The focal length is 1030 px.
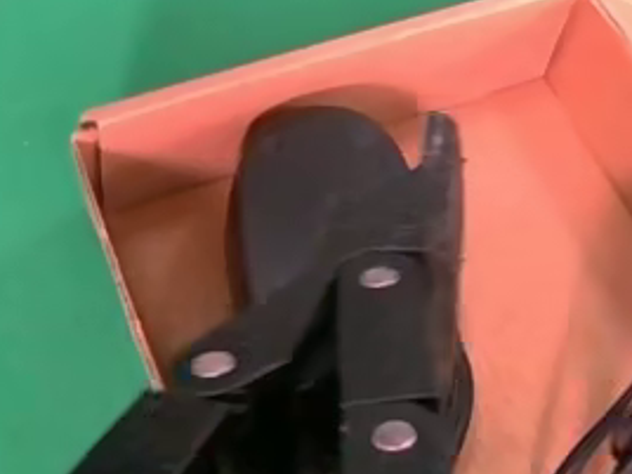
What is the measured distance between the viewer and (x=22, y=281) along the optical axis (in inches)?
13.21

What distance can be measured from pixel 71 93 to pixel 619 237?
20.1 cm

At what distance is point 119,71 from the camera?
37.9cm

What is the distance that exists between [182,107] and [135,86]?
7.2 cm

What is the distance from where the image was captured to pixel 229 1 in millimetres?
404

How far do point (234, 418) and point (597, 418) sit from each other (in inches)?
10.48

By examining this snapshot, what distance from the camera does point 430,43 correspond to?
0.343 m

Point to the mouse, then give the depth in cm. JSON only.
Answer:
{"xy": [303, 175], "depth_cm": 30.8}

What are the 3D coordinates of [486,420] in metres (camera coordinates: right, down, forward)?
(0.055, 0.058, 0.331)

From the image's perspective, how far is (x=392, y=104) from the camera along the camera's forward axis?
365 mm

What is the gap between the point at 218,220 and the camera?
0.344 metres

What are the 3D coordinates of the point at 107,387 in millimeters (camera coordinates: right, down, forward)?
(-58, 43, 323)

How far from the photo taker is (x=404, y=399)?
89mm

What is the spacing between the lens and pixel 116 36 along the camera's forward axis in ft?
1.268

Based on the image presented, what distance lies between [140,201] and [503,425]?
0.135 metres
